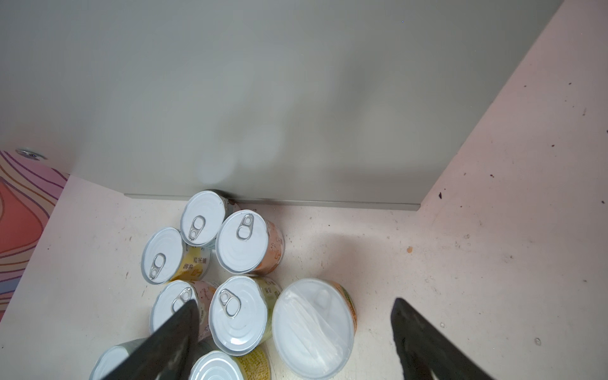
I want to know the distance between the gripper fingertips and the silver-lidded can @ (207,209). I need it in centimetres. ~24.2 cm.
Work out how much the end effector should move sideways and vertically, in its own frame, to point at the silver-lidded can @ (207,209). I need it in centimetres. 11.6 cm to the left, 7.4 cm down.
